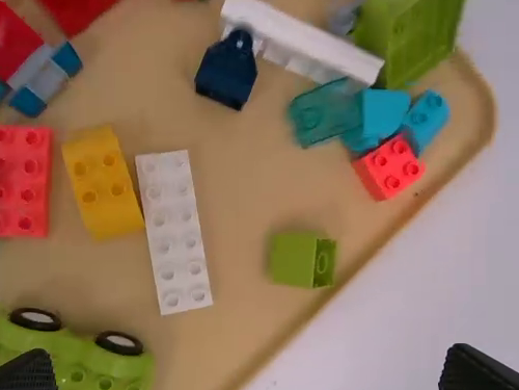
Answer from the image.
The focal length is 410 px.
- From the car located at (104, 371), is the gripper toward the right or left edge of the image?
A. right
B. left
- A
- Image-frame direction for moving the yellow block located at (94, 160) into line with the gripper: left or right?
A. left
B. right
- B
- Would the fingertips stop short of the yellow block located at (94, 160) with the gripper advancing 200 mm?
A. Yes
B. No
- B
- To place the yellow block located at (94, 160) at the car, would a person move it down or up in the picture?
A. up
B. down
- B
